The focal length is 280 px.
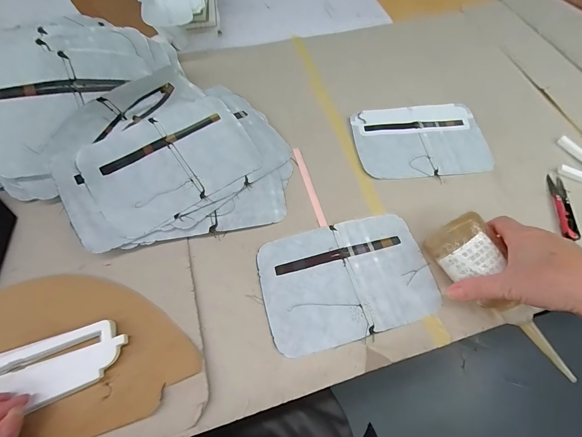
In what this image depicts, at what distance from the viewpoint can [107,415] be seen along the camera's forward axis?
0.841ft

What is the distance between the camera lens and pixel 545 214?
1.254 ft

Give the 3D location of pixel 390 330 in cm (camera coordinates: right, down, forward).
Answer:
(10.6, 12.0, 30.4)

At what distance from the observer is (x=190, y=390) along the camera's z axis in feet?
0.866

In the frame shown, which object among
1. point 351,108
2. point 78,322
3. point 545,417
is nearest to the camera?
point 78,322

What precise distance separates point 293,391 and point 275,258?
0.447 feet

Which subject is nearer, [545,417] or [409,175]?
[409,175]

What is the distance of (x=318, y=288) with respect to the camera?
32.3 cm

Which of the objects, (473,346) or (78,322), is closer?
(78,322)

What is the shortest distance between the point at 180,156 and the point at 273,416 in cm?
36.2

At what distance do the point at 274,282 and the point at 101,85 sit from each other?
1.075ft

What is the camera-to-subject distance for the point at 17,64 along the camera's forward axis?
0.578m

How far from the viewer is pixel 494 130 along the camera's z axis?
1.472ft

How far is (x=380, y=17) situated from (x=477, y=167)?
38.6 centimetres

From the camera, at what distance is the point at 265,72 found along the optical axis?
485 millimetres

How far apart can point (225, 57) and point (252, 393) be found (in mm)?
520

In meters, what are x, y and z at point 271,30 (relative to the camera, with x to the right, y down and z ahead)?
(-0.039, -0.372, 0.565)

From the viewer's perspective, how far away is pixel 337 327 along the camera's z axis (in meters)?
0.303

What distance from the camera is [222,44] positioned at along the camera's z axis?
52.0 cm

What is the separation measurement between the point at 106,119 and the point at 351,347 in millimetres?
389

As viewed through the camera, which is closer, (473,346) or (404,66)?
(404,66)

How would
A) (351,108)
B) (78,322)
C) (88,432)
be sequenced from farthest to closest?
(351,108) → (78,322) → (88,432)

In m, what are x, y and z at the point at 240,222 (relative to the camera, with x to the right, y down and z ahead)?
(-0.061, 0.005, 0.346)
